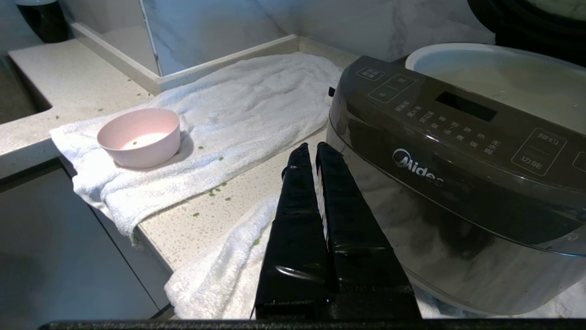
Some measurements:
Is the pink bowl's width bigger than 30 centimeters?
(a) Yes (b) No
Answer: (b)
